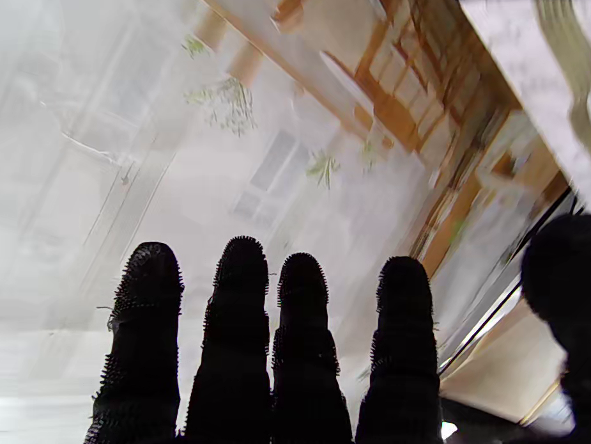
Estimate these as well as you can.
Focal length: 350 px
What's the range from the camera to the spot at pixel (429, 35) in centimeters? 63 cm
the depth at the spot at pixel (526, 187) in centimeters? 121 cm
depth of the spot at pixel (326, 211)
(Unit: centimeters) 65 cm
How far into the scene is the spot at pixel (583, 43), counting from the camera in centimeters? 34 cm
